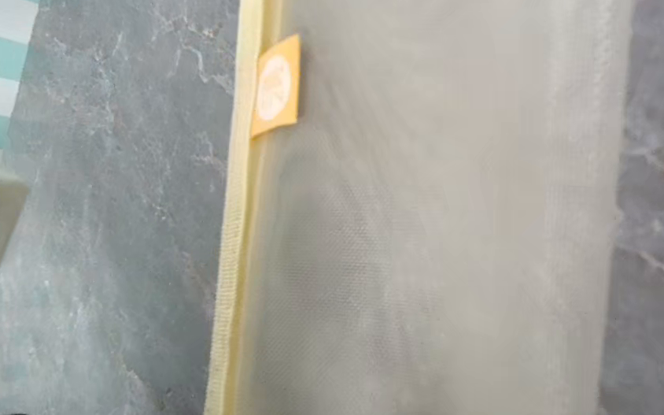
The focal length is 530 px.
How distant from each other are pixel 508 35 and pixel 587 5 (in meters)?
0.014

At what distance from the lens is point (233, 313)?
6.34 inches

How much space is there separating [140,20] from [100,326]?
0.391 feet

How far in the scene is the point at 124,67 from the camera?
0.238 m

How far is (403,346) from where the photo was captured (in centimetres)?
11.1

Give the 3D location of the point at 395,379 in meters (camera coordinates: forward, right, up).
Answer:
(0.112, 0.014, -0.035)

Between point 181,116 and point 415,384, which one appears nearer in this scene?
point 415,384

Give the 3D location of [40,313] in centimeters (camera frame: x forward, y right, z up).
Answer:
(30.1, -15.1, -5.4)

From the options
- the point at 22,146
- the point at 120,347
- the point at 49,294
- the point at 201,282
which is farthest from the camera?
the point at 22,146

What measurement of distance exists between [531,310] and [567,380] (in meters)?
0.013

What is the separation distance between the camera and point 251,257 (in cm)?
15.9

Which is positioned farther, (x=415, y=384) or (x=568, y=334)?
(x=415, y=384)

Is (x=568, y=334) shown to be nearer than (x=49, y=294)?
Yes

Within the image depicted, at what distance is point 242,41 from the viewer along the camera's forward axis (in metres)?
0.169

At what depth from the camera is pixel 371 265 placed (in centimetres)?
12.0

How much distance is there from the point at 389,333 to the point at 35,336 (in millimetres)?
257

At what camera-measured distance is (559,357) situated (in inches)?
3.36

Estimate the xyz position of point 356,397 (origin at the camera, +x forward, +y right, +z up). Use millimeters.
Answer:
(120, 6, -41)

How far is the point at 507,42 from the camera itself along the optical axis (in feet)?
0.322

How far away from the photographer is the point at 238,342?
16.0 centimetres

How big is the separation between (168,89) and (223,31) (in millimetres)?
38

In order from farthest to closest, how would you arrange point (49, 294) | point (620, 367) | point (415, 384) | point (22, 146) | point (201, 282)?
point (22, 146)
point (49, 294)
point (201, 282)
point (415, 384)
point (620, 367)

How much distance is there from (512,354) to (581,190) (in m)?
0.030
